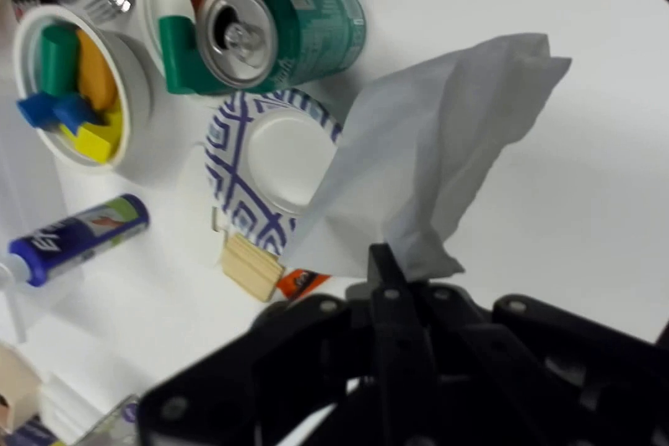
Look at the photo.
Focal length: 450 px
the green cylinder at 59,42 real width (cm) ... 3.1
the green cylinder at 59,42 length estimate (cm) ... 6.5
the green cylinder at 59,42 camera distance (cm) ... 40.6
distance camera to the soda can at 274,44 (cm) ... 24.4
